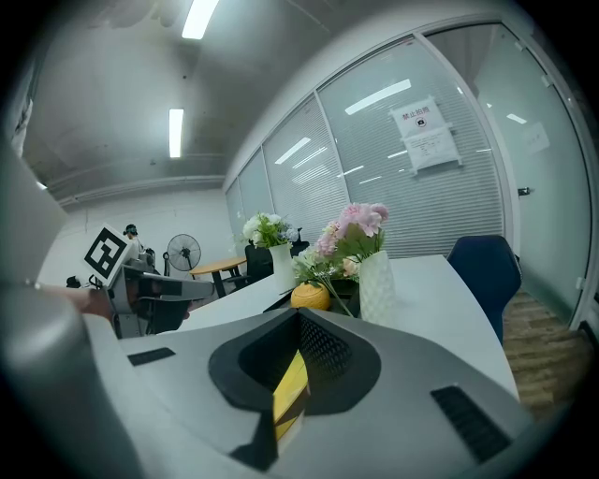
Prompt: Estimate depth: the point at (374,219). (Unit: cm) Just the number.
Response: 22.4

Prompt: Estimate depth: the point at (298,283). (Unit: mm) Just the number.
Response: 471

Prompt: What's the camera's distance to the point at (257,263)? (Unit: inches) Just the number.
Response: 75.4

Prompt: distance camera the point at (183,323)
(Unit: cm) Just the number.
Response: 43.6

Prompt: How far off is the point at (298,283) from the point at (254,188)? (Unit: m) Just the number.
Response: 2.262

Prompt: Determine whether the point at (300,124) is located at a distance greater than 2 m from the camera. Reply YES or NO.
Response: NO

